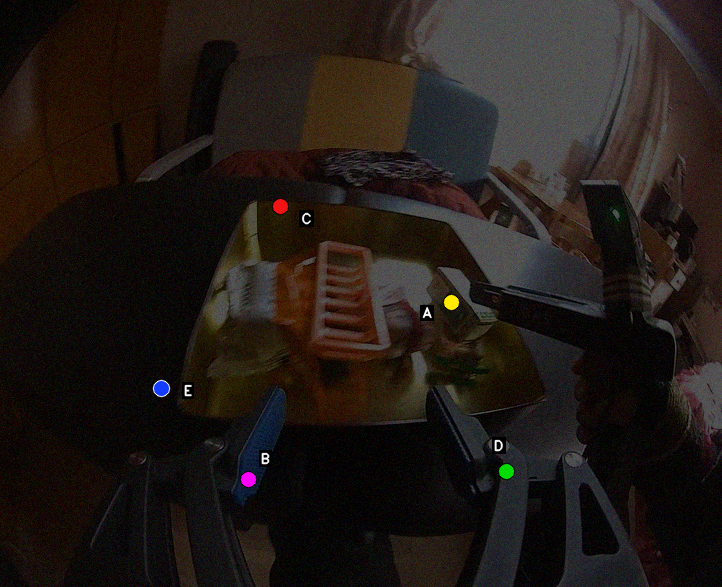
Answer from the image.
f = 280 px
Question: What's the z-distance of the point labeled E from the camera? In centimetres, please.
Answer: 19.7 cm.

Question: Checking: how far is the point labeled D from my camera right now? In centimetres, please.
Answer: 6.1 cm.

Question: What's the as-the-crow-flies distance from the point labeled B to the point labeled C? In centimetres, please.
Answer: 32.3 cm.

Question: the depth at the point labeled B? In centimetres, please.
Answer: 7.0 cm.

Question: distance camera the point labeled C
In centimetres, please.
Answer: 32.4 cm.

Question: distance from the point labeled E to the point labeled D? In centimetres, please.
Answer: 25.5 cm.

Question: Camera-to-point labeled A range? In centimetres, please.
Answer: 25.1 cm.

